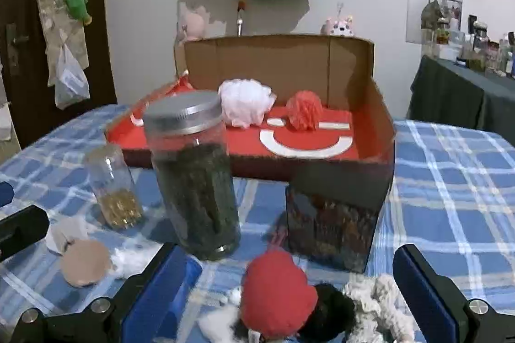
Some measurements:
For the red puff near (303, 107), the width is 5.3 cm.
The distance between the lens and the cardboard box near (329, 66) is 47.7 cm.
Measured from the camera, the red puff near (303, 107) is 42.0 cm away.
